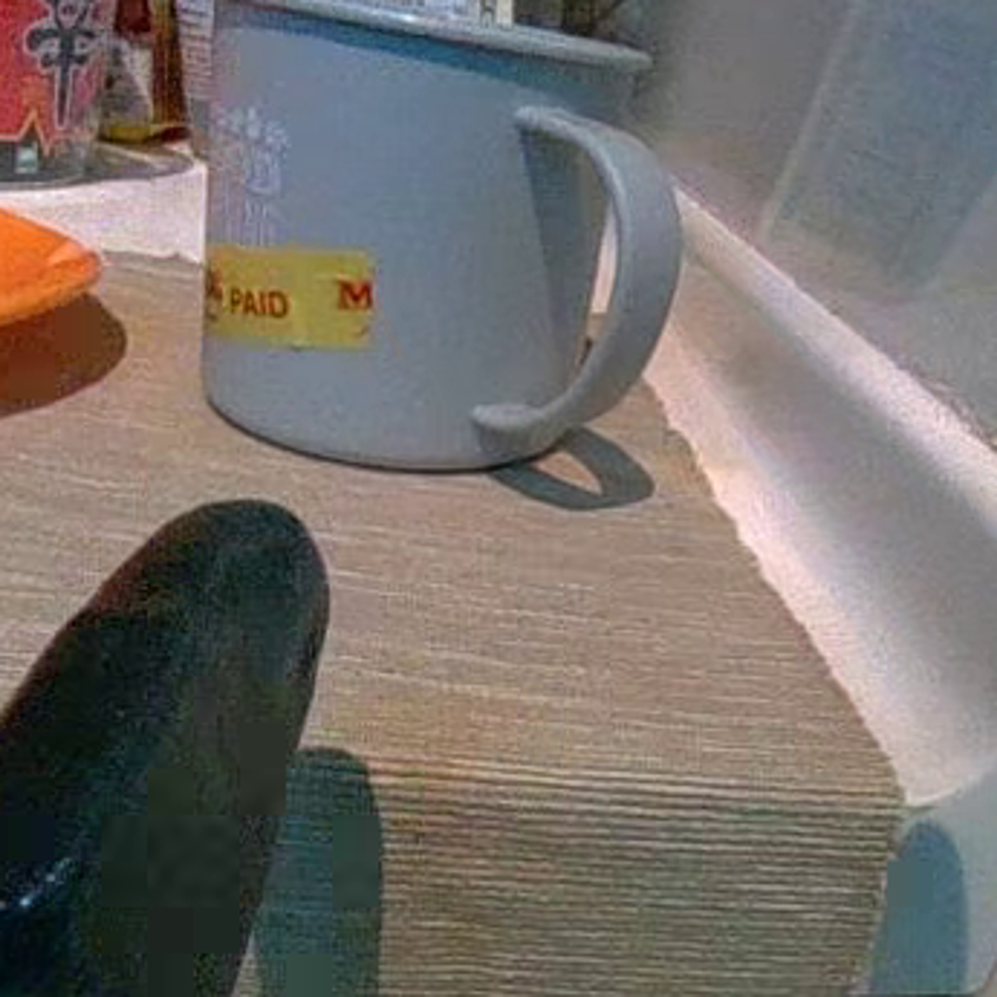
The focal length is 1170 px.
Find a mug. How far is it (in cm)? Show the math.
Location: (414, 171)
Opposite edges: (434, 465), (452, 21)
Apparent span = √((452 - 434)² + (465 - 21)²) = 444 px
Actual span ≈ 7.9 cm
Distance = focal length × actual span / apparent span = 1170 × 7.9 / 444 = 20.8 cm
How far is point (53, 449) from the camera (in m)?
0.205
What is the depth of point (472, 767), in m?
0.145
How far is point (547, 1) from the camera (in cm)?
51.4
